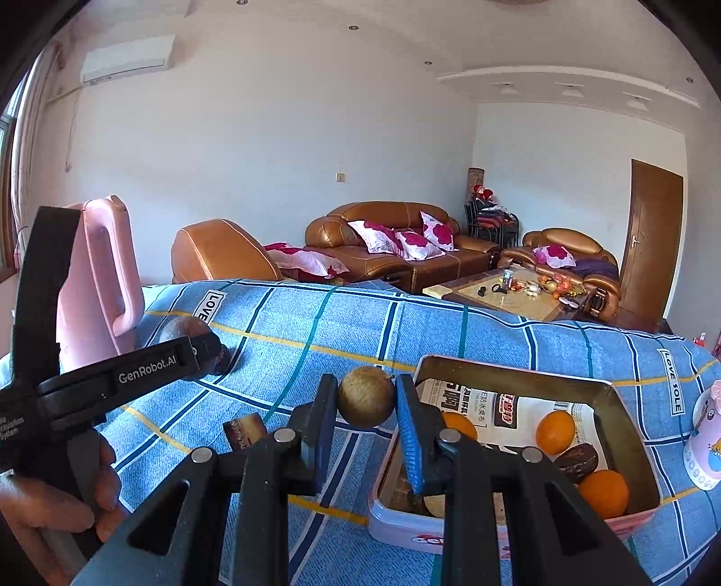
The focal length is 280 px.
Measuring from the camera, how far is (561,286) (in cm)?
150.6

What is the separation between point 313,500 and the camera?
0.149 m

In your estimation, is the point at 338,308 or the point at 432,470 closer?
the point at 432,470

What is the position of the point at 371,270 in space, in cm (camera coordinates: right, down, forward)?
(5.6, -27.8, 190.7)

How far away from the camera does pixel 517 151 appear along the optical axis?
3229 mm

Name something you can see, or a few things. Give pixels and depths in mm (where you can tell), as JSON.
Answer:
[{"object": "round brown fruit", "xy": [366, 397], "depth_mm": 111}, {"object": "tin tray", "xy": [518, 374], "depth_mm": 212}, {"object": "pink cup", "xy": [705, 446]}, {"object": "dark fruit", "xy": [577, 460], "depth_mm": 131}]

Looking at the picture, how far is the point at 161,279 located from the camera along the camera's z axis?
1.771 metres

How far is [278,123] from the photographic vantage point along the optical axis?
6.380 feet

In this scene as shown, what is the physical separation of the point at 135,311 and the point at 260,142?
2280 millimetres

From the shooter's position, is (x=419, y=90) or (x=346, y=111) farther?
(x=419, y=90)

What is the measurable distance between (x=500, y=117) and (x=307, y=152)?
3.305 meters

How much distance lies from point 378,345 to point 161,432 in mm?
231

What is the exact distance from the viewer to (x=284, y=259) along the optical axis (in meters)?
1.362

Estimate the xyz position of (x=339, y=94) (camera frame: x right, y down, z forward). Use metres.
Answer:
(-0.238, -2.185, 2.169)

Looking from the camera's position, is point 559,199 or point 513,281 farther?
point 559,199

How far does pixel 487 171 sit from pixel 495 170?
136 millimetres

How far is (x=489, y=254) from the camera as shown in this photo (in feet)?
9.749

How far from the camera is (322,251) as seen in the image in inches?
85.25
